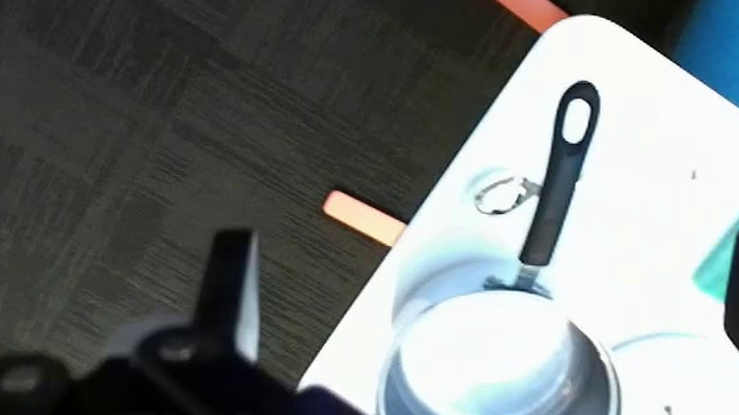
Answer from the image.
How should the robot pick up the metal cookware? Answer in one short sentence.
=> Grip it firmly by its long black handle and keep it level as it is lifted.
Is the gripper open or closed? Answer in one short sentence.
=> The gripper looks open, with dark parts at the lower left and right edges and a wide gap between them.
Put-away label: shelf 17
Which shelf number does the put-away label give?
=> Shelf 17
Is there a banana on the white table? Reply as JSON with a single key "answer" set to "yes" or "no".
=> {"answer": "no"}
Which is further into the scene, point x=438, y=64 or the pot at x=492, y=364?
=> point x=438, y=64
